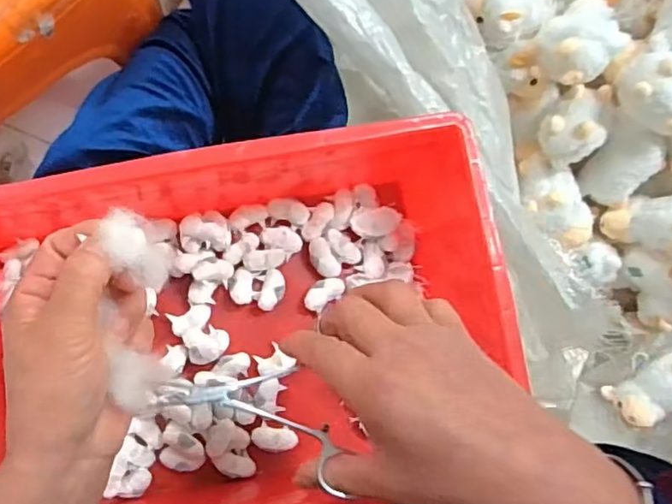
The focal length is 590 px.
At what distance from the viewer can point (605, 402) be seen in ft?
2.810

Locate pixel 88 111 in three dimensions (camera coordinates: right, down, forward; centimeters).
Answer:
(-22.2, -12.5, 51.5)

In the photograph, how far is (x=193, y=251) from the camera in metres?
0.451

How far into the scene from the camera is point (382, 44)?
0.556 m

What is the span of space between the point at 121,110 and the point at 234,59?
147 millimetres

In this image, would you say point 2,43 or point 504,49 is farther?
point 504,49

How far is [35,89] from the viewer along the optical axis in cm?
53.8

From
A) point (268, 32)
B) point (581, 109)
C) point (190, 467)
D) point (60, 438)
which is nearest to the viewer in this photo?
point (60, 438)

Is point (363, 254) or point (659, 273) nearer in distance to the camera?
point (363, 254)

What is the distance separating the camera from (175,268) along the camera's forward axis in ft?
1.439

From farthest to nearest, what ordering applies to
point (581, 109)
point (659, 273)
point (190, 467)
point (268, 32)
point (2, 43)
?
point (659, 273)
point (581, 109)
point (268, 32)
point (2, 43)
point (190, 467)

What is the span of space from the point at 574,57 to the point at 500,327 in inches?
14.96

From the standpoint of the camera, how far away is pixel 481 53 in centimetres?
65.1

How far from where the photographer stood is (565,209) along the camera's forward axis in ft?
2.659

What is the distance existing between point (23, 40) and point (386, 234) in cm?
33.7

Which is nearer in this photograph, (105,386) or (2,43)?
(105,386)

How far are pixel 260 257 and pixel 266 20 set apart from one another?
25.6 centimetres

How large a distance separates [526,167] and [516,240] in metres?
0.261

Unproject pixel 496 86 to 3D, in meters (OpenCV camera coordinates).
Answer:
(0.146, -0.156, 0.668)

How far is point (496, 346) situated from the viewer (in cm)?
42.5

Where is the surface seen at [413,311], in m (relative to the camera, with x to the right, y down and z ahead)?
(0.037, 0.033, 0.328)

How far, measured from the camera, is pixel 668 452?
2.691 ft

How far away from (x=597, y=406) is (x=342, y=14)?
0.599 meters
